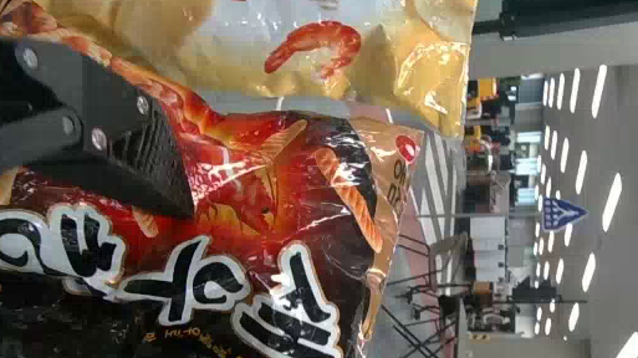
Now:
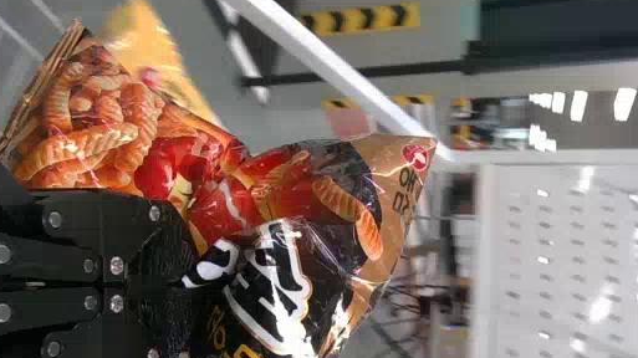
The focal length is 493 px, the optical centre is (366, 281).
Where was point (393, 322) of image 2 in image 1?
[415, 323]
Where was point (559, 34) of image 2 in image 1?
out of view
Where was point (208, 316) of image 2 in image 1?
moved
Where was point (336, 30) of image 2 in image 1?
hidden
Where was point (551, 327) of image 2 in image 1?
out of view
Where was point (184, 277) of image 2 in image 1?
moved
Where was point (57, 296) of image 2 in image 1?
on the gripper
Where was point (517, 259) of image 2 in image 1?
out of view
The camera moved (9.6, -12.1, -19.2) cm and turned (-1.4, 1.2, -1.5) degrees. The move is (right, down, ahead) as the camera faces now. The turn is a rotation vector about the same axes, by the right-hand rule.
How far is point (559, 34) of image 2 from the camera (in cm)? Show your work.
Same point in image 1: out of view, so can't triangulate
Estimated depth ≈ 203.3 cm
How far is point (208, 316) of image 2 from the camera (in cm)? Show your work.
Same point in image 1: it moved, so can't triangulate
Estimated depth ≈ 15.6 cm
